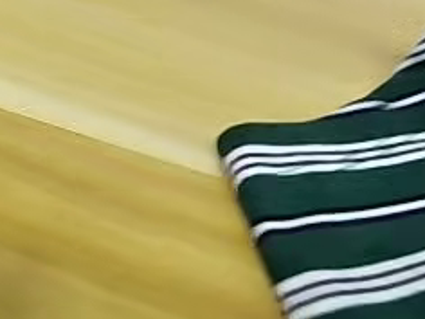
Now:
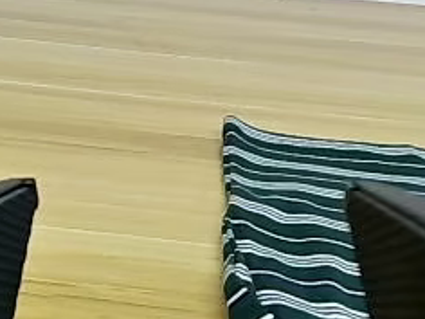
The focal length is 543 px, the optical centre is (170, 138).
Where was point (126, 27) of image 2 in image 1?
out of view
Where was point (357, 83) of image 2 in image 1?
out of view
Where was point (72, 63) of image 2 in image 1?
out of view
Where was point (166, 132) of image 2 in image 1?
out of view
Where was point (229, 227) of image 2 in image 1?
out of view
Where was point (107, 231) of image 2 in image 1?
out of view
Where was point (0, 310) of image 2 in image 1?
on the gripper
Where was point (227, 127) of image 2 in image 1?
out of view
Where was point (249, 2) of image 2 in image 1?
out of view
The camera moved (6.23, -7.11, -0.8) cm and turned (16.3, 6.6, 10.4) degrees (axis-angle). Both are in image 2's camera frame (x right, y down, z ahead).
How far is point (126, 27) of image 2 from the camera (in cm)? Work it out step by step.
Match in image 1: out of view, so can't triangulate
Depth by eye ≈ 61.1 cm
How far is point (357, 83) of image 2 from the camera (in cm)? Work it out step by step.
Match in image 1: out of view, so can't triangulate
Depth by eye ≈ 51.5 cm
